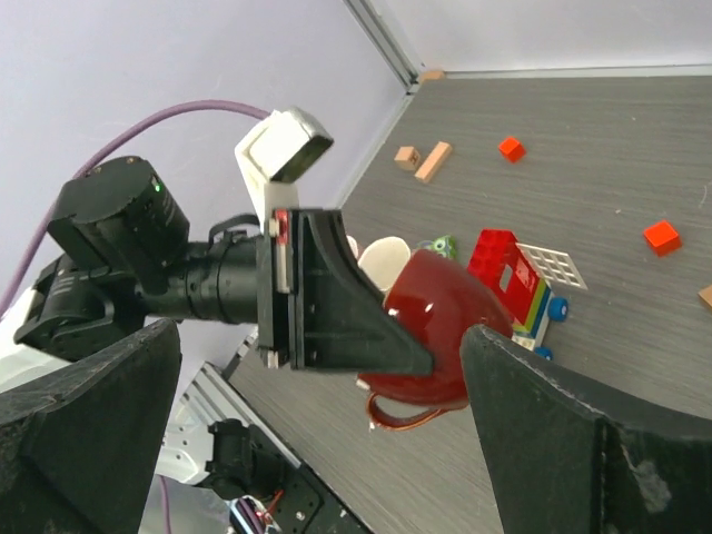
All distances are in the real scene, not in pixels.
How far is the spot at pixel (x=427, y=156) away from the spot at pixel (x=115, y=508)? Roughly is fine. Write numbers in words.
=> Eight hundred seventeen millimetres.
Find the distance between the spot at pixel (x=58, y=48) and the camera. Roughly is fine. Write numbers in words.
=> Six hundred forty-two millimetres.
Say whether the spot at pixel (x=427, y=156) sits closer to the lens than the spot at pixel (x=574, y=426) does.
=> No.
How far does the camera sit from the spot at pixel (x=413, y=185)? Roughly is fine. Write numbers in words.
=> Eight hundred forty-seven millimetres.
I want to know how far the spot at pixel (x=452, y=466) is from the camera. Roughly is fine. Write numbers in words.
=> Five hundred sixty-nine millimetres.
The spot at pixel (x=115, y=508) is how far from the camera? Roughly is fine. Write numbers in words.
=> One hundred millimetres.
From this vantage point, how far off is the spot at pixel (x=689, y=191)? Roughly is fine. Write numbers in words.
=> Five hundred seventy-one millimetres.
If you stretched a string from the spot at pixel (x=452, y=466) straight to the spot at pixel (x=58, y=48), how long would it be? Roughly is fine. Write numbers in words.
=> Seven hundred fifty-six millimetres.
